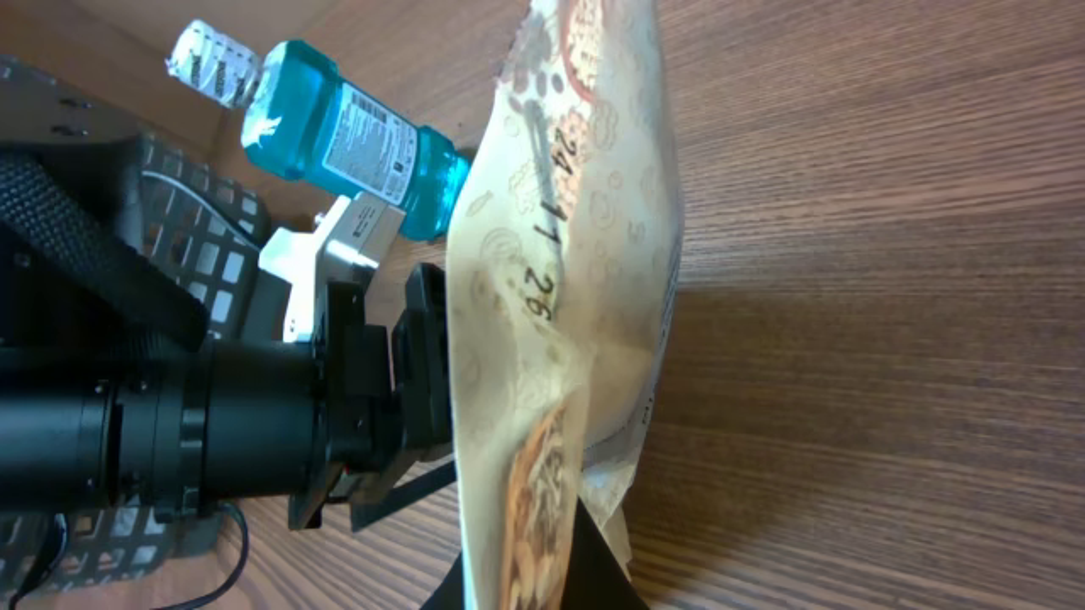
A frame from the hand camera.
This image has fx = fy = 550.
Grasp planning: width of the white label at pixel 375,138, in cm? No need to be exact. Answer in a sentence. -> The breadth of the white label at pixel 375,138 is about 5 centimetres.
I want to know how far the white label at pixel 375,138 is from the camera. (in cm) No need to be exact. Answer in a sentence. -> The z-distance from the camera to the white label at pixel 375,138 is 33 centimetres.
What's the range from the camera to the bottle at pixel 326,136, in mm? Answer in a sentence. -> From the viewpoint of this photo, the bottle at pixel 326,136 is 309 millimetres away.
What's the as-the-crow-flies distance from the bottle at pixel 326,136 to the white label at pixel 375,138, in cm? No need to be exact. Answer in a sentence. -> The bottle at pixel 326,136 and the white label at pixel 375,138 are 3 centimetres apart.
